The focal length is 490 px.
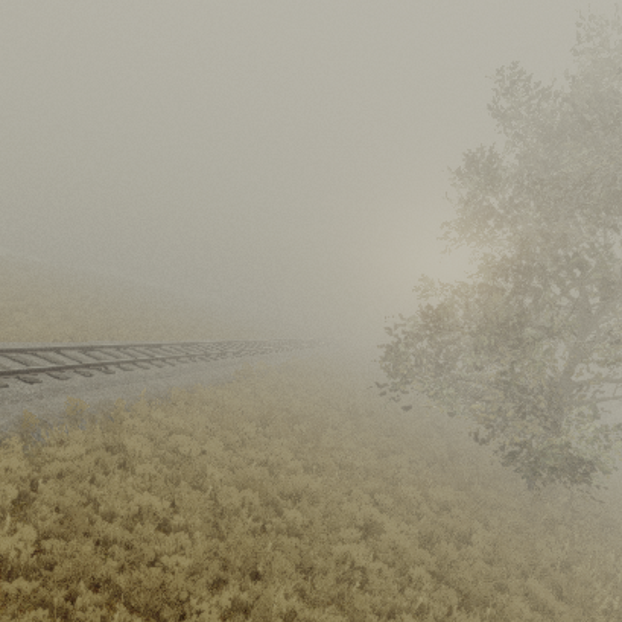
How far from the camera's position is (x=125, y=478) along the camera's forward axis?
9241mm

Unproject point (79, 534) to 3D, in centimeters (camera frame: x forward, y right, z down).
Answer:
(632, -334, 323)

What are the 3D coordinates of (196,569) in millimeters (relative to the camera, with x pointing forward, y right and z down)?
(6931, -1764, 4018)

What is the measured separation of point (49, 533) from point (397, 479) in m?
11.2

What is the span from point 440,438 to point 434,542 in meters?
13.2

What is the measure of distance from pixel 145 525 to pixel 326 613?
10.3ft

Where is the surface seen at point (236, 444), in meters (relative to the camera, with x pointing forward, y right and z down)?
(13.05, -2.11, 3.78)

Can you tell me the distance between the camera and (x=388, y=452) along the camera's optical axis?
57.3ft

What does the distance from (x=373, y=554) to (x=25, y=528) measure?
657 cm

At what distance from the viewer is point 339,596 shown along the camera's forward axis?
772 centimetres

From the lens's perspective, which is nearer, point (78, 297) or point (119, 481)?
point (119, 481)

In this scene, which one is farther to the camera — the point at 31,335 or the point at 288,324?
the point at 288,324

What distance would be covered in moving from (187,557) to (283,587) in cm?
162

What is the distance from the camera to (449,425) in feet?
89.7

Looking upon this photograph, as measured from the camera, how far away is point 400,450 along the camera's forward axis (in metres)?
18.6

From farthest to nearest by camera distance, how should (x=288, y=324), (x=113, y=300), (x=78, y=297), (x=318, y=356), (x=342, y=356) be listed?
1. (x=288, y=324)
2. (x=342, y=356)
3. (x=318, y=356)
4. (x=113, y=300)
5. (x=78, y=297)

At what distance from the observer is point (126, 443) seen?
32.4 feet

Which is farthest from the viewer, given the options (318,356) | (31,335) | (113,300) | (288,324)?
(288,324)

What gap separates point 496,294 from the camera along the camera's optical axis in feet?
51.7

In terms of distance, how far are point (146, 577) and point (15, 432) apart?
4976 mm

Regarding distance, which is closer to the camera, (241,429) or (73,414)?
(73,414)

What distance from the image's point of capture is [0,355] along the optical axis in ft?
40.4

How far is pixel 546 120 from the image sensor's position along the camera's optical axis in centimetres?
1894
